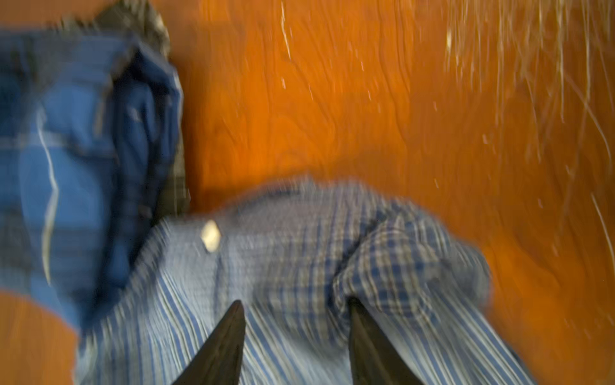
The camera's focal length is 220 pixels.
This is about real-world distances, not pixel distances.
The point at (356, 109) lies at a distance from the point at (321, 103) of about 3.0 cm.
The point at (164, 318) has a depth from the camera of 14.1 cm.
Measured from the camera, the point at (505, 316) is 14.8 cm away.
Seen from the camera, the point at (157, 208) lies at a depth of 17.7 cm.
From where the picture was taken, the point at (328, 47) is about 19.0 cm away.
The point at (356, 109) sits 18.1 cm from the camera.
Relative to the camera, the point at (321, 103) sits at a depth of 18.7 cm.
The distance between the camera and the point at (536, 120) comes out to 15.5 cm.
